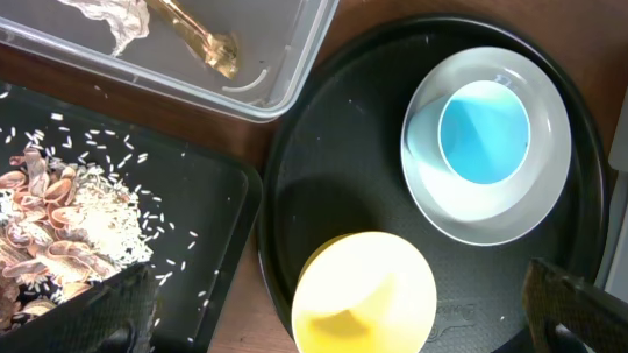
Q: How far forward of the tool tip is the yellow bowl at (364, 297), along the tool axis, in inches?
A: 7.0 inches
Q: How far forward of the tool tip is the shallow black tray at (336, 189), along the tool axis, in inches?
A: 8.6 inches
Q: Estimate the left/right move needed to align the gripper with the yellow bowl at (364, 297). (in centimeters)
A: Right 1.9 centimeters
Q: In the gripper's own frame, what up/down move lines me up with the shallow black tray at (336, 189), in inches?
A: Down 4.4 inches
